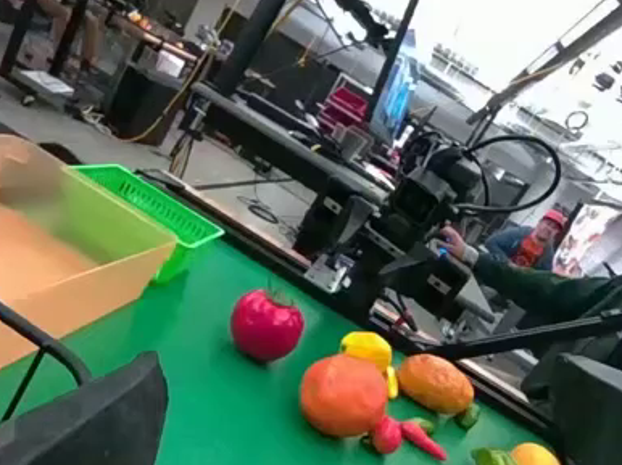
Prompt: 7 inches forward along the gripper axis — would that still leave it short of the fruit at pixel (340, 385)? (yes/no)
Response: Yes

Prompt: Self-check: in my camera frame, up or down to aim at the fruit at pixel (340, 385)?
Response: Down

